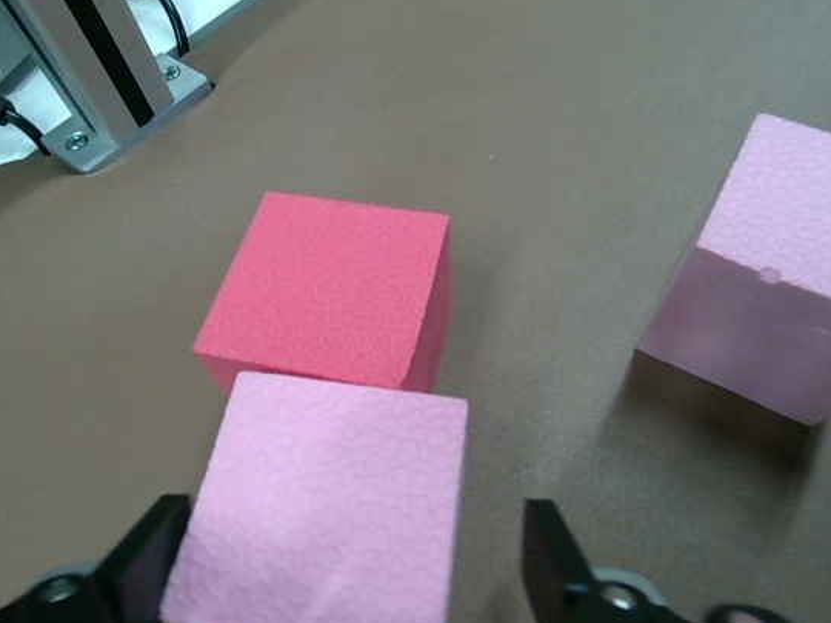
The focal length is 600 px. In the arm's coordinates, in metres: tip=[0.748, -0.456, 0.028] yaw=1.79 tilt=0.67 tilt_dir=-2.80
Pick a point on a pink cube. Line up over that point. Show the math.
Pink cube: pixel (334, 293)
Where the gripper would land: (358, 532)
Offset right in the image: about -0.003 m
Offset up in the image: about 0.058 m
Image right, in the arm's axes = (cos(yaw), sin(yaw)) = (cos(1.79), sin(1.79)) = (-0.217, 0.976)
Image up, in the arm's axes = (-sin(yaw), cos(yaw)) = (-0.976, -0.217)
Move = offset right * image right + offset up * image up = -0.003 * (-0.217, 0.976) + 0.058 * (-0.976, -0.217) = (-0.056, -0.016) m
Goal = tip + move = (0.748, -0.456) + (-0.056, -0.016) = (0.692, -0.472) m
Length of the move = sqrt((-0.056)^2 + (-0.016)^2) = 0.058 m
Lined up before moving (within 0.02 m)? 0.058 >= 0.02, so no
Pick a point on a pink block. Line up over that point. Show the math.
Pink block: pixel (317, 549)
Where the gripper would land: (358, 532)
Offset right in the image: about -0.003 m
Offset up in the image: about -0.011 m
Image right, in the arm's axes = (cos(yaw), sin(yaw)) = (cos(1.79), sin(1.79)) = (-0.217, 0.976)
Image up, in the arm's axes = (-sin(yaw), cos(yaw)) = (-0.976, -0.217)
Move = offset right * image right + offset up * image up = -0.003 * (-0.217, 0.976) + (-0.011) * (-0.976, -0.217) = (0.011, -0.001) m
Goal = tip + move = (0.748, -0.456) + (0.011, -0.001) = (0.759, -0.457) m
Length of the move = sqrt(0.011^2 + (-0.001)^2) = 0.011 m
Lined up before moving (within 0.02 m)? 0.011 < 0.02, so yes
